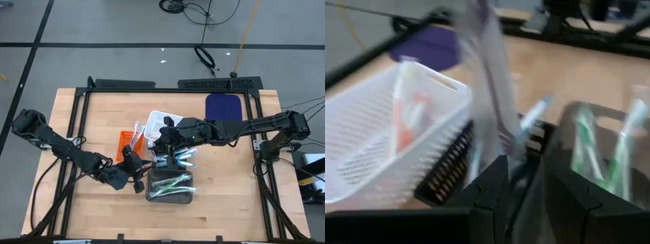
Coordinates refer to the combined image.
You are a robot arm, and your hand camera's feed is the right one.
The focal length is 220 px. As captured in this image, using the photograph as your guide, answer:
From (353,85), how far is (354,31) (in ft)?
9.353

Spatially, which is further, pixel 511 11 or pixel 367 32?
pixel 367 32

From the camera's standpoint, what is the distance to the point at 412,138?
1.101 ft

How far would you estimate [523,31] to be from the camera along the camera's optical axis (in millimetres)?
564

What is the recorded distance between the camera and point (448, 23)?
0.643 m

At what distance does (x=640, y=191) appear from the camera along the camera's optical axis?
258 millimetres

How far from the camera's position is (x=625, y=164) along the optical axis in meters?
0.220

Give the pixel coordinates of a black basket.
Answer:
(449, 172)

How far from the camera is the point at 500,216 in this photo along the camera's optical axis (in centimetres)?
7.3

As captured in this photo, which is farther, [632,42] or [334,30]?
[334,30]

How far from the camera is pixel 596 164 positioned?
225 millimetres

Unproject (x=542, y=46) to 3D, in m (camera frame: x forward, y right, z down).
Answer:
(0.537, 0.138, -0.188)

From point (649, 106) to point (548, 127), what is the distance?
23.2cm

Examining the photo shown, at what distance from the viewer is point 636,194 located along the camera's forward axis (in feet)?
0.841

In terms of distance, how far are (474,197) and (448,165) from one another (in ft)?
0.672

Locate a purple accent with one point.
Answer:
(486, 88)

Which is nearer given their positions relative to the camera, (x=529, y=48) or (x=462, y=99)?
(x=462, y=99)

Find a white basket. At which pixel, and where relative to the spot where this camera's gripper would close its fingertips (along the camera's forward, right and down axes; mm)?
[439, 85], offset (220, -87, -73)

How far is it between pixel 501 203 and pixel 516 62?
0.453 meters

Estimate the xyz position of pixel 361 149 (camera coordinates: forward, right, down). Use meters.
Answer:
(0.335, -0.186, 0.042)
